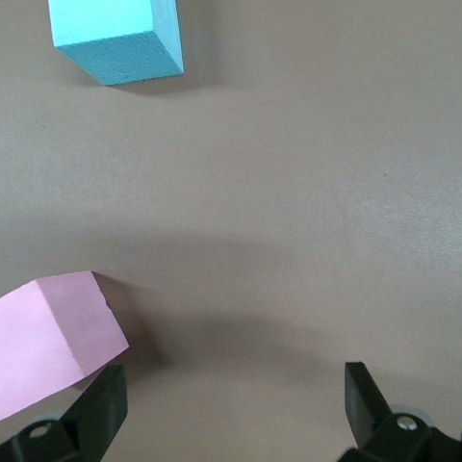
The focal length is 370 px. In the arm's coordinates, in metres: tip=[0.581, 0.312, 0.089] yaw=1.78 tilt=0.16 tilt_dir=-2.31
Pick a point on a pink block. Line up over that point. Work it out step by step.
Pink block: at (38, 341)
Where the gripper would land: (257, 321)
Gap right in the image ≈ -0.117 m
Gap up in the image ≈ 0.001 m
Image right, in the arm's axes = (cos(yaw), sin(yaw)) = (cos(1.78), sin(1.78)) = (-0.208, 0.978)
Image up, in the arm's axes = (-sin(yaw), cos(yaw)) = (-0.978, -0.208)
Move = gap right × image right + gap up × image up = -0.117 × (-0.208, 0.978) + 0.001 × (-0.978, -0.208) = (0.023, -0.115) m
Goal = tip + move = (0.581, 0.312) + (0.023, -0.115) = (0.604, 0.197) m
Length of the move = √(0.023² + (-0.115)²) = 0.117 m
Lined up before the move (within 0.02 m)? 0.117 ≥ 0.02, so no
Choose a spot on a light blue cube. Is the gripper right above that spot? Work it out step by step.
Light blue cube: at (122, 40)
Where the gripper would land: (257, 321)
Gap right in the image ≈ -0.069 m
Gap up in the image ≈ 0.170 m
Image right, in the arm's axes = (cos(yaw), sin(yaw)) = (cos(1.78), sin(1.78)) = (-0.208, 0.978)
Image up, in the arm's axes = (-sin(yaw), cos(yaw)) = (-0.978, -0.208)
Move = gap right × image right + gap up × image up = -0.069 × (-0.208, 0.978) + 0.170 × (-0.978, -0.208) = (-0.152, -0.103) m
Goal = tip + move = (0.581, 0.312) + (-0.152, -0.103) = (0.429, 0.209) m
Length of the move = √((-0.152)² + (-0.103)²) = 0.184 m
Lined up (within 0.02 m)? 0.184 ≥ 0.02, so no
